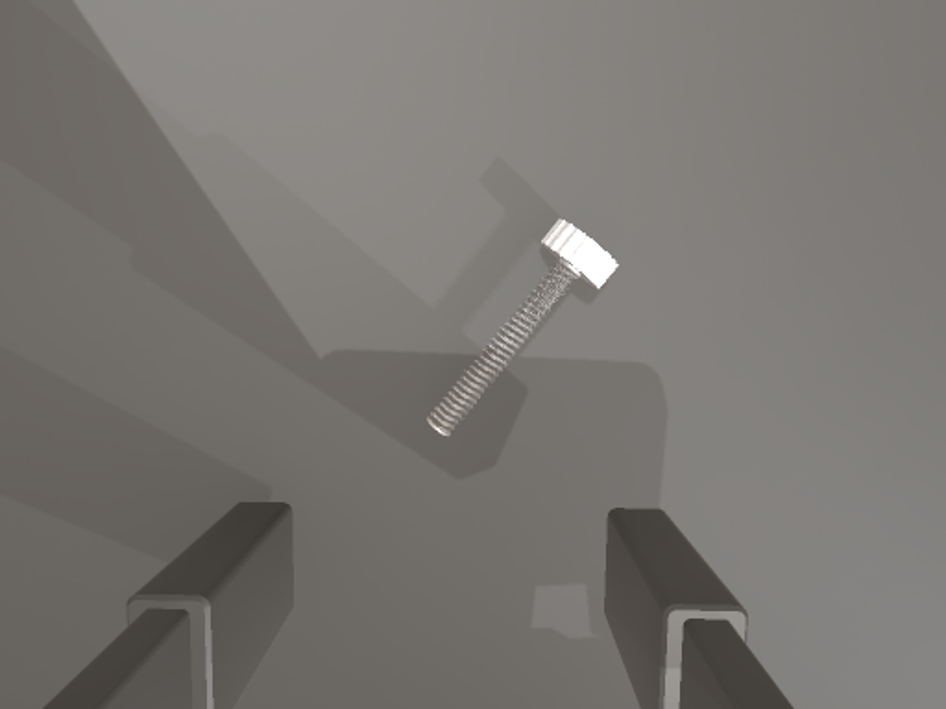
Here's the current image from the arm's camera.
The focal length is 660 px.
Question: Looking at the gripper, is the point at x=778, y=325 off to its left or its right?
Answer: right

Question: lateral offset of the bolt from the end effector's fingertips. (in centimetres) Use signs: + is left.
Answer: -0.6

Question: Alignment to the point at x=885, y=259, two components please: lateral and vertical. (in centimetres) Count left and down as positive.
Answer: [-8.4, -5.2]

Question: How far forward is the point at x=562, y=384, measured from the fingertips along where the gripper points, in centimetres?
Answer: 1.0

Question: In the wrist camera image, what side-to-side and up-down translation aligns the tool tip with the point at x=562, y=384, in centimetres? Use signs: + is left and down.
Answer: [-2.0, -2.9]

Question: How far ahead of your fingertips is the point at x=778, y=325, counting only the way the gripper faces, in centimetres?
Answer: 1.9

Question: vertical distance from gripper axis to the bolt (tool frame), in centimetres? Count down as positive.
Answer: -3.3

